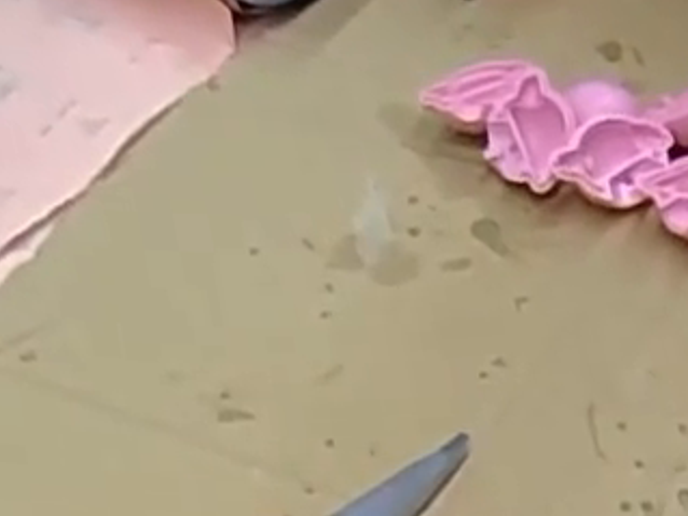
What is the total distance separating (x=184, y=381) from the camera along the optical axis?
0.392m

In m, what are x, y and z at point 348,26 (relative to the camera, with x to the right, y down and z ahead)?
(0.002, -0.079, 0.497)

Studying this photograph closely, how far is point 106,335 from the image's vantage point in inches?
16.05

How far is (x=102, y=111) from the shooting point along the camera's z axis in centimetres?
48.6

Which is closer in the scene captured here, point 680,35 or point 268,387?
point 268,387

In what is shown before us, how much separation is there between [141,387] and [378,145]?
11.6 centimetres

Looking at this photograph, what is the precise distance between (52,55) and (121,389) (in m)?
0.171

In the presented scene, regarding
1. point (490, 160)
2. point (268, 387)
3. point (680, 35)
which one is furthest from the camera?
point (680, 35)

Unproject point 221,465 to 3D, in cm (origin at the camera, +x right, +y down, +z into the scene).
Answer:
(-3.2, 5.4, 37.1)

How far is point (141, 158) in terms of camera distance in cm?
45.8

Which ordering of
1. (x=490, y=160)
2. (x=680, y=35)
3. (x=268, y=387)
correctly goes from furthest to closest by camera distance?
(x=680, y=35)
(x=490, y=160)
(x=268, y=387)

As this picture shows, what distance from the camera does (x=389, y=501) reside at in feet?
1.128

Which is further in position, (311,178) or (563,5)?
(563,5)

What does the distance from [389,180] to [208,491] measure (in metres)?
0.123

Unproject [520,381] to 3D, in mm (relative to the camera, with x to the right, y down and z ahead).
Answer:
(47, 33, 378)

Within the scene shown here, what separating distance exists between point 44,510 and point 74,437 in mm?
25

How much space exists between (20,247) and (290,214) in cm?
8.4

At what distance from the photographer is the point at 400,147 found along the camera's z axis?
45.5 cm

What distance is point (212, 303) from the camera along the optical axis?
0.411 metres

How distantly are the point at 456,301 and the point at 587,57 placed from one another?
5.00 inches

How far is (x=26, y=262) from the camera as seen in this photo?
1.435 ft

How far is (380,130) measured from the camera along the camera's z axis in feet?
1.523
